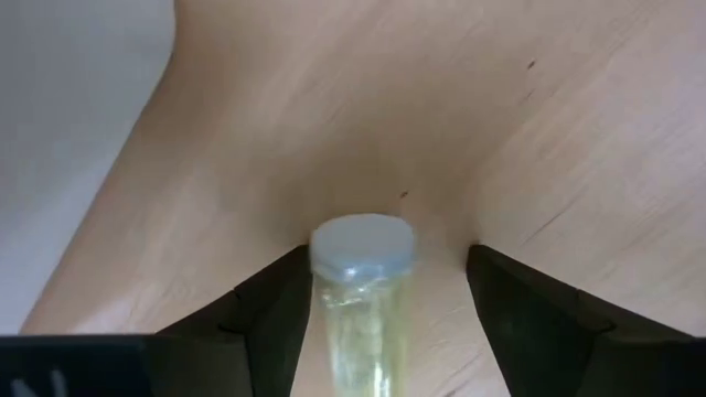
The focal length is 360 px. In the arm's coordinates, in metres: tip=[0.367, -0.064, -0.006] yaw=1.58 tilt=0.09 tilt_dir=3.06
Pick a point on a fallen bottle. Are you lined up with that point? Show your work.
Fallen bottle: pixel (361, 289)
Where the gripper would land: (389, 264)
Gap right in the image: about -0.008 m
Gap up in the image: about -0.004 m
Image right, in the arm's axes = (cos(yaw), sin(yaw)) = (cos(1.58), sin(1.58)) = (-0.009, 1.000)
Image up, in the arm's axes = (-sin(yaw), cos(yaw)) = (-1.000, -0.009)
Move = gap right * image right + gap up * image up = -0.008 * (-0.009, 1.000) + (-0.004) * (-1.000, -0.009) = (0.004, -0.008) m
Target = tip + move = (0.367, -0.064) + (0.004, -0.008) = (0.371, -0.072) m
Length of the move = sqrt(0.004^2 + (-0.008)^2) = 0.009 m
Lined up (within 0.02 m)? 0.009 < 0.02, so yes
